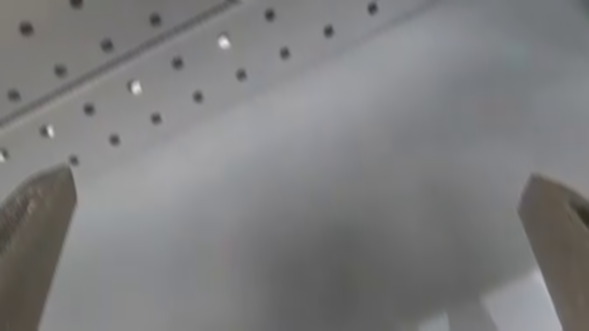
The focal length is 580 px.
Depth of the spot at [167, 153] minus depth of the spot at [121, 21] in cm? 4.6 cm, approximately.
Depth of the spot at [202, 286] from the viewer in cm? 24.8 cm, roughly.
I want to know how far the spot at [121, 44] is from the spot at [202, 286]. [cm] approx 11.5 cm
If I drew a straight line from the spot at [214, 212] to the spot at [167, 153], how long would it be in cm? Estimated: 5.0 cm.
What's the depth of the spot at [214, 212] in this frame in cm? 27.0 cm.
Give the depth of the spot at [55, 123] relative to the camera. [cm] Maybe 27.5 cm.
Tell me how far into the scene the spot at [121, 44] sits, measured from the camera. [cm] I'd estimate 26.1 cm.
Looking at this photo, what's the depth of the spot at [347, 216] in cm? About 25.2 cm from the camera.
